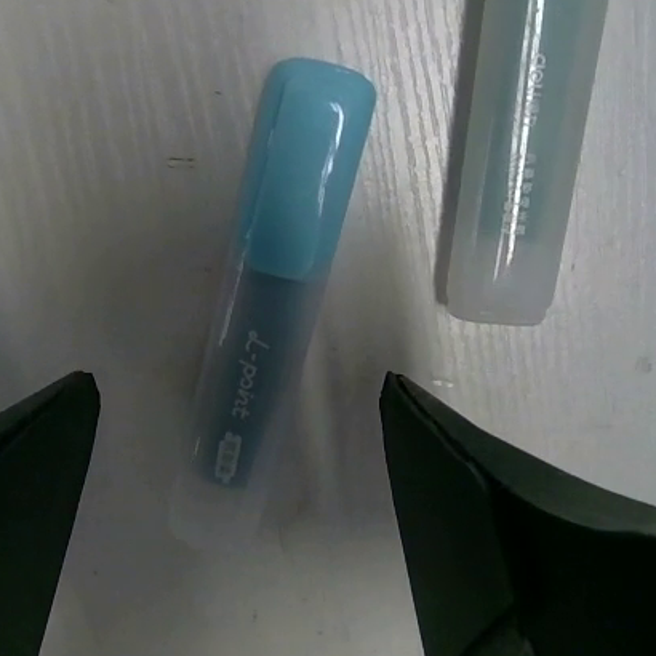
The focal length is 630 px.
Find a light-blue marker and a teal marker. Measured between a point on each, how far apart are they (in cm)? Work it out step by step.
Light-blue marker: pixel (272, 293), depth ≈ 13.9 cm
Teal marker: pixel (528, 133), depth ≈ 12.6 cm
Gap in the image plane ≈ 6.1 cm
Depth gap = 13.9 − 12.6 = 1.3 cm
Straight-line distance = √(gap in the image plane² + depth gap²) = √(6.1² + 1.3²) = 6.2 cm
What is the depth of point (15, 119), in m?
0.146
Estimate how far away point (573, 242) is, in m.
0.144
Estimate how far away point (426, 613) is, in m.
0.110
